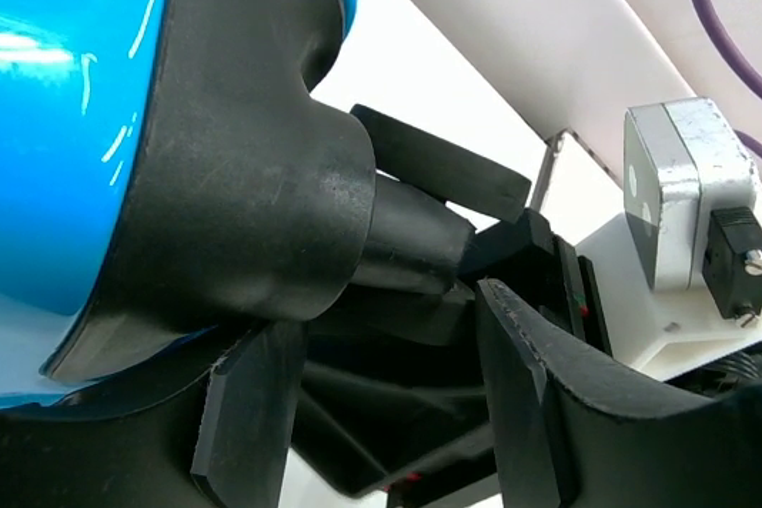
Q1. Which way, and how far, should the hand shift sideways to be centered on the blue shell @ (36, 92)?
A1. My estimate is 4.6 centimetres to the left.

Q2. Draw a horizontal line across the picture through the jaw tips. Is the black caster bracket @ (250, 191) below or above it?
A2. The black caster bracket @ (250, 191) appears above the jaw tips in the picture.

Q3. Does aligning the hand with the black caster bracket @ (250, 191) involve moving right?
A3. no

